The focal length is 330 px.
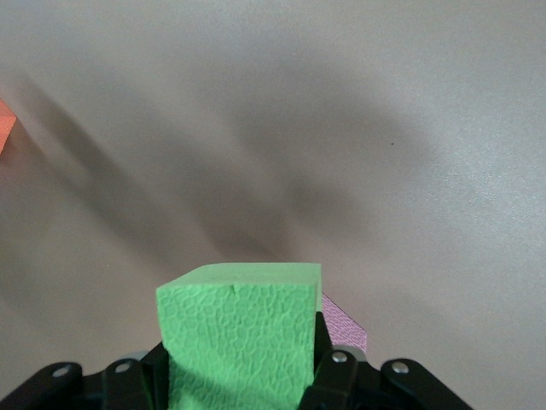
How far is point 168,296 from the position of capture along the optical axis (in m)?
0.118

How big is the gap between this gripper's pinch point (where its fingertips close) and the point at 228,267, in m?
0.032

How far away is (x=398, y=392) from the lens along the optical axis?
97 mm

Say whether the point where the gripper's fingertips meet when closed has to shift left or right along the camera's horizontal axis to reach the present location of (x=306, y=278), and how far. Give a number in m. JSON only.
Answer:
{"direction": "right", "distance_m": 0.023}

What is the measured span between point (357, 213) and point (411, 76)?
0.101 m

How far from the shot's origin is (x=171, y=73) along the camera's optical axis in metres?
0.275

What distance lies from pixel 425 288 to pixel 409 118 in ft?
0.404

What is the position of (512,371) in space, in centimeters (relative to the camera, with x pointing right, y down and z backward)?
(16.9, 11.8, -23.4)

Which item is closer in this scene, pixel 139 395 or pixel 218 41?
pixel 139 395

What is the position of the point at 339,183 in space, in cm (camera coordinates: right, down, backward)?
(4.8, -1.7, -24.8)

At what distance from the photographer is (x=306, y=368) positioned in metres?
0.113

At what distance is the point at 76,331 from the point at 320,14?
0.411m

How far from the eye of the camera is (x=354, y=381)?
10.1 centimetres

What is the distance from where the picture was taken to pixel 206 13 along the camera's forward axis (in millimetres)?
256

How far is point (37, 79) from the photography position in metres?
0.324

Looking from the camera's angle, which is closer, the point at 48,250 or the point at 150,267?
the point at 150,267

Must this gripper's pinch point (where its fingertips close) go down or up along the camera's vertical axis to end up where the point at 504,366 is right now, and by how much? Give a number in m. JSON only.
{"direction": "down", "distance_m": 0.055}

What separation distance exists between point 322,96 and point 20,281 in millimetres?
412

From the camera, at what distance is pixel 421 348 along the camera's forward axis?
0.252 m

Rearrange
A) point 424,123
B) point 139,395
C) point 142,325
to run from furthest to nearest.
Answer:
point 142,325
point 424,123
point 139,395

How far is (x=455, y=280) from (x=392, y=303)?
48 millimetres

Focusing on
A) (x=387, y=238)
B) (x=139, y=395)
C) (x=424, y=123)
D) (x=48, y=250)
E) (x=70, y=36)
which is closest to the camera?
(x=139, y=395)

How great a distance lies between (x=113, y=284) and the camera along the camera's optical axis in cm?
34.4

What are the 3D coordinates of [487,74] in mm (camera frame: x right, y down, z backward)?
(133, -82, -204)

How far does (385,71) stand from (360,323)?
0.623ft

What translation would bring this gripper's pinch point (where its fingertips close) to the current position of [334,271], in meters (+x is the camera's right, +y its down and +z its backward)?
(0.058, -0.008, -0.098)
